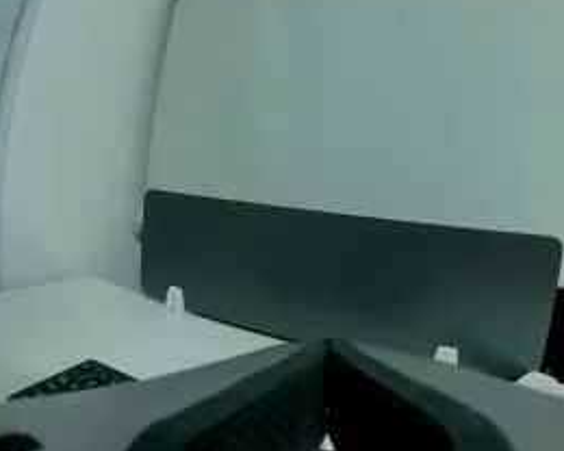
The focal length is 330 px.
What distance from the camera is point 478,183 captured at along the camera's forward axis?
0.594 metres

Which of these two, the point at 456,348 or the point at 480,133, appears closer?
the point at 456,348

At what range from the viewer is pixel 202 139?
33.37 inches

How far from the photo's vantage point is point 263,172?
782 mm

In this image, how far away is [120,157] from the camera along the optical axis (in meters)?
0.918

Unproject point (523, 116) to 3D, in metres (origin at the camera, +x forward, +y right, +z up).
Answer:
(0.542, 0.501, 0.220)

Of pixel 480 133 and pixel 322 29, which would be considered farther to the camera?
pixel 322 29

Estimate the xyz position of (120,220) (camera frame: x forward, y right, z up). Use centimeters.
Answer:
(96.1, -48.9, 0.9)

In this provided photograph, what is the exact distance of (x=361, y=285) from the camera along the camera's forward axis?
0.523 meters

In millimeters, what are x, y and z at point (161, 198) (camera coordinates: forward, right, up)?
(680, -255, 53)

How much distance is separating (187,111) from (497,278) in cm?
83.2

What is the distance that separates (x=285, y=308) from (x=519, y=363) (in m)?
0.404

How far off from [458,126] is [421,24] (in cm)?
25.6

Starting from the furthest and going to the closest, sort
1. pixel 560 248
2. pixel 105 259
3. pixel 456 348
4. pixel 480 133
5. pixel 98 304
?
pixel 105 259, pixel 98 304, pixel 480 133, pixel 456 348, pixel 560 248

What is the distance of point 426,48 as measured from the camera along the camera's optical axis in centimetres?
61.0

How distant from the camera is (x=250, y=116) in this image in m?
0.788

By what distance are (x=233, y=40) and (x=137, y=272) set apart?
2.541 feet

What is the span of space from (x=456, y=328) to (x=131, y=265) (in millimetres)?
937

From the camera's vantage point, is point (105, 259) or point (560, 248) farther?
point (105, 259)

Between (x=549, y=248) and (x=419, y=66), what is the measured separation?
0.464 metres

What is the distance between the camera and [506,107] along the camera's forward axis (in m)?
0.555

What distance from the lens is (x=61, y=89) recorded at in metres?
0.703

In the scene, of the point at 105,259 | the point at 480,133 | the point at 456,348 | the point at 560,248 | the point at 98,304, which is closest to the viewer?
the point at 560,248
